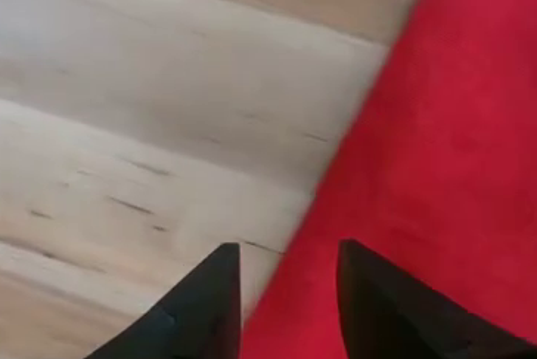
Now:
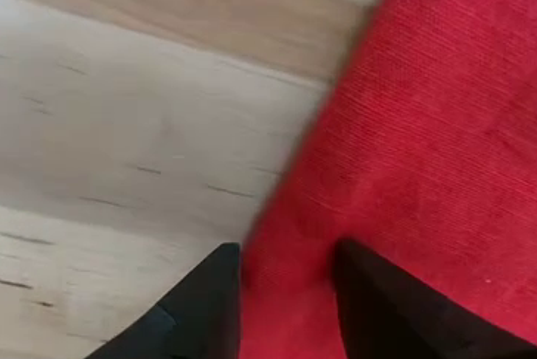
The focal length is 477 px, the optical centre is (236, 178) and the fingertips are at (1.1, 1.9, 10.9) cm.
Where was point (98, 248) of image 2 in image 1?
[205, 181]
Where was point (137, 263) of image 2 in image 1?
[234, 196]
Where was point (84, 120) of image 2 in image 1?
[208, 74]
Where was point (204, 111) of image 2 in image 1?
[295, 68]
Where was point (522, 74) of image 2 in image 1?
out of view
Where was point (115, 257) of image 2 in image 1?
[218, 190]
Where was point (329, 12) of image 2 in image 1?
out of view
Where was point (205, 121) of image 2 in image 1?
[295, 76]
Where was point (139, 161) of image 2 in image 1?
[246, 108]
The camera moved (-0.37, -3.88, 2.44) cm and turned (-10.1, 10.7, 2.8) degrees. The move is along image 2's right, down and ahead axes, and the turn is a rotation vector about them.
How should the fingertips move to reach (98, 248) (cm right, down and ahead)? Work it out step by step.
In image 1: (205, 181)
Lens distortion: small
Corrected for the turn = (205, 181) rotated by (10.1, -10.7, -2.8) degrees = (110, 99)
Shift in y = 99 − 248 = -149 px
Pixels from centre = 99 − 178 = -79 px
Depth = (focal length × move down − pixels from centre × move ahead) / shift = (477 × (-3.88) − (-79) × 2.44) / (-149) = (-1850.76 − (-192.76)) / (-149) = -1658 / (-149) = 11.1 cm
Right of the camera = (x − centre x) × depth / focal length = (98 − 236) × 11.1 / 477 = -3.2 cm
Down from the camera = (y − centre y) × depth / focal length = (248 − 178) × 11.1 / 477 = 1.6 cm
From the fingertips = (right, down, depth) − fingertips = (-3.2, 1.6, 11.1) − (1.1, 1.9, 10.9) = (-4.3, -0.3, 0.2) cm
Between the fingers? maybe
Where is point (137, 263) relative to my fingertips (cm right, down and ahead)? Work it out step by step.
In image 1: (234, 196)
Lens distortion: small
Corrected for the turn = (234, 196) rotated by (10.1, -10.7, -2.8) degrees = (142, 113)
Shift in y = 113 − 263 = -150 px
Pixels from centre = 113 − 178 = -65 px
Depth = (focal length × move down − pixels from centre × move ahead) / shift = (477 × (-3.88) − (-65) × 2.44) / (-150) = (-1850.76 − (-158.6)) / (-150) = -1692.16 / (-150) = 11.3 cm
Right of the camera = (x − centre x) × depth / focal length = (137 − 236) × 11.3 / 477 = -2.3 cm
Down from the camera = (y − centre y) × depth / focal length = (263 − 178) × 11.3 / 477 = 2.0 cm
From the fingertips = (right, down, depth) − fingertips = (-2.3, 2.0, 11.3) − (1.1, 1.9, 10.9) = (-3.4, 0.1, 0.4) cm
Between the fingers? maybe
